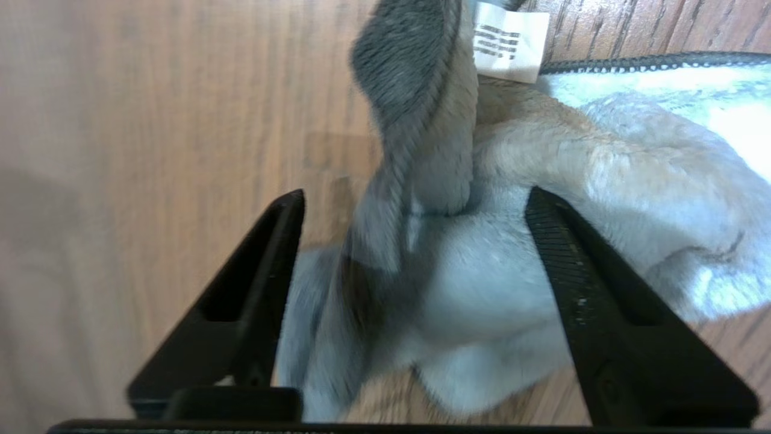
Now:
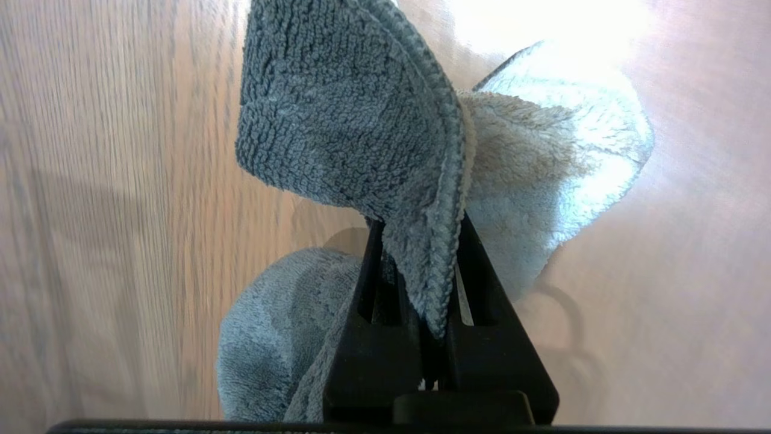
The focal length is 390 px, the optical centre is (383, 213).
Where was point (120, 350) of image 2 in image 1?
[72, 369]
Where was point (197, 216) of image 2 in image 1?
[145, 218]
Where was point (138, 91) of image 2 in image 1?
[43, 31]
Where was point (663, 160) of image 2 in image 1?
out of view
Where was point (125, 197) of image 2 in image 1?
[50, 186]
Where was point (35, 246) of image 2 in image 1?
out of view
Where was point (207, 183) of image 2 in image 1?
[154, 174]
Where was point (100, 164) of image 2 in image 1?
[11, 138]
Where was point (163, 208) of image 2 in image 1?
[100, 204]
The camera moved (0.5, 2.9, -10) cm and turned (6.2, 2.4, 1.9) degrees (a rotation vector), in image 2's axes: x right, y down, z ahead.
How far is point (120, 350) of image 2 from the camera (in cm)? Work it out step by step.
Match in image 1: (72, 369)
Lens distortion: small
Corrected for the turn = (72, 369) rotated by (-6.2, -2.4, -1.9) degrees = (33, 439)
Parallax in y = 439 − 350 = 89 px
Pixels from centre = 439 − 213 = 226 px
Depth = (focal length × move down − pixels from centre × move ahead) / parallax = (390 × 2.9 − 226 × (-10)) / 89 = (1131 − (-2260)) / 89 = 3391 / 89 = 38.1 cm
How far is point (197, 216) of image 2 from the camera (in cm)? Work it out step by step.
Match in image 1: (145, 218)
Lens distortion: small
Corrected for the turn = (145, 218) rotated by (-6.2, -2.4, -1.9) degrees = (121, 270)
Parallax in x = 121 − 197 = -76 px
Pixels from centre = 121 − 383 = -262 px
Depth = (focal length × move right − pixels from centre × move ahead) / parallax = (390 × 0.5 − (-262) × (-10)) / (-76) = (195 − 2620) / (-76) = -2425 / (-76) = 31.9 cm
